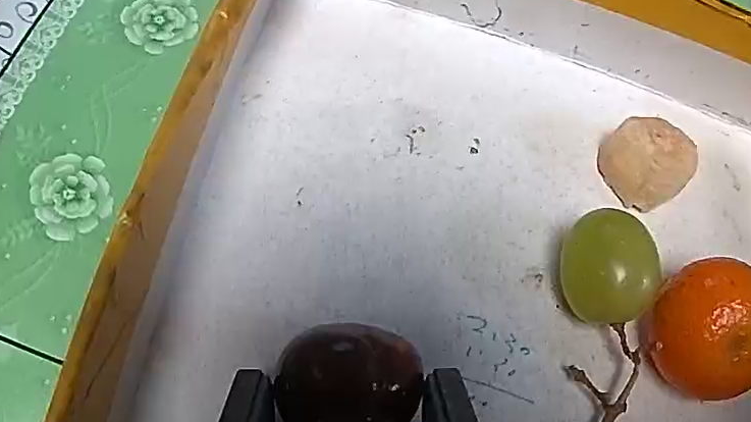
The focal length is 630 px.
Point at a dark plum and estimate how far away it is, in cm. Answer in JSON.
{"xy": [345, 383], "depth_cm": 11.2}
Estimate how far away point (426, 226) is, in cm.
15.6
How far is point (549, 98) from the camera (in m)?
0.181
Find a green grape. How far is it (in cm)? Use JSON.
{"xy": [606, 259], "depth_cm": 13.6}
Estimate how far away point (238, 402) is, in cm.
10.7
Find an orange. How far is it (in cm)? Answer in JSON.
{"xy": [708, 332], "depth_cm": 12.6}
